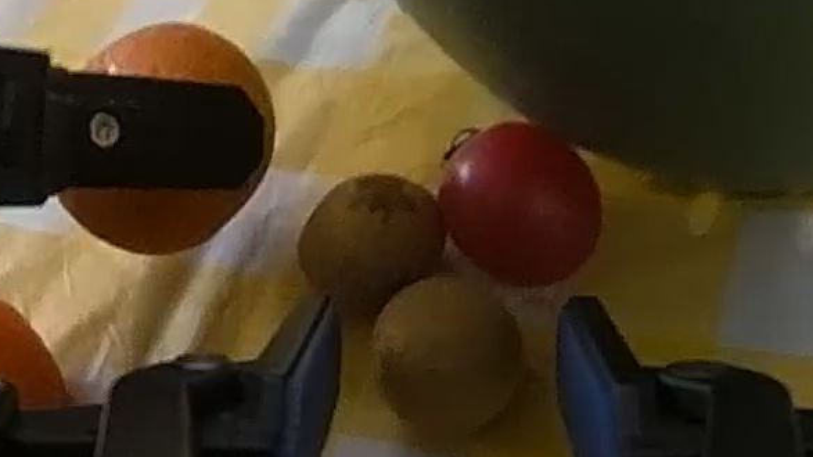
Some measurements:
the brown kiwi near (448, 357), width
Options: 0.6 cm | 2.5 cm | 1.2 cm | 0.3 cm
2.5 cm
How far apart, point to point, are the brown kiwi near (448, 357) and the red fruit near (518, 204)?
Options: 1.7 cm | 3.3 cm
3.3 cm
